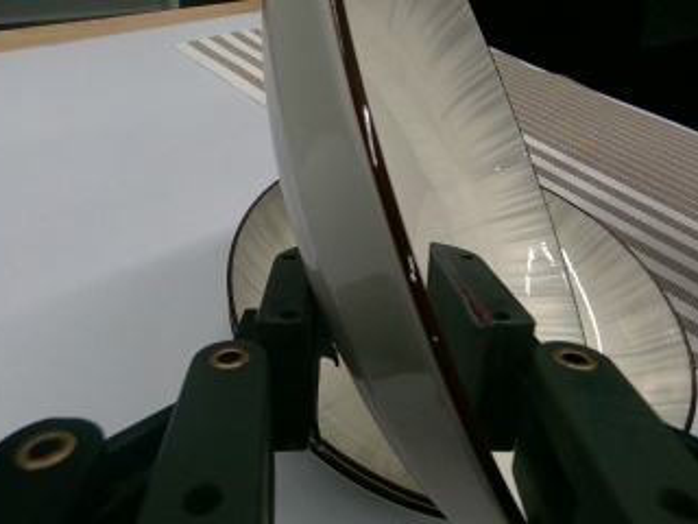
[request] Which is the far one, pixel x=81, y=55 or pixel x=7, y=308?
(A) pixel x=7, y=308
(B) pixel x=81, y=55
[reply] (B) pixel x=81, y=55
[request] In this picture, how far from the camera is pixel x=518, y=418?
(A) 0.075 meters
(B) 0.044 meters
[reply] (A) 0.075 meters
[request] What's the depth to pixel x=526, y=171?
(A) 0.207 meters
(B) 0.111 meters
(C) 0.388 meters
[reply] (A) 0.207 meters
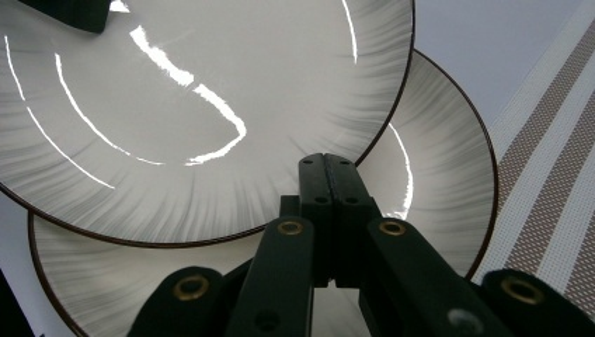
[request] Which is the far one, pixel x=577, y=104 or pixel x=477, y=195?
(A) pixel x=477, y=195
(B) pixel x=577, y=104
[reply] (B) pixel x=577, y=104
[request] In this picture, how far from the camera is pixel x=442, y=100?
(A) 0.142 meters
(B) 0.048 meters
(C) 0.028 meters
(D) 0.083 meters
[reply] (A) 0.142 meters
[request] What's the depth to pixel x=94, y=37?
(A) 0.152 meters
(B) 0.037 meters
(C) 0.075 meters
(D) 0.307 meters
[reply] (A) 0.152 meters
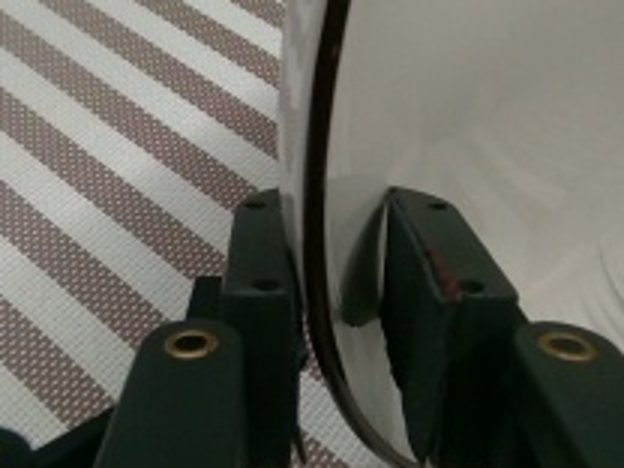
[request] Which is the far one, pixel x=151, y=52 or pixel x=100, y=355?
(A) pixel x=151, y=52
(B) pixel x=100, y=355
[reply] (A) pixel x=151, y=52
[request] In this picture, how far from the camera is pixel x=262, y=331?
(A) 0.077 meters
(B) 0.044 meters
[reply] (A) 0.077 meters
[request] What's the depth to pixel x=457, y=274?
(A) 0.124 meters
(B) 0.051 meters
(C) 0.192 meters
(D) 0.080 meters
[reply] (D) 0.080 meters
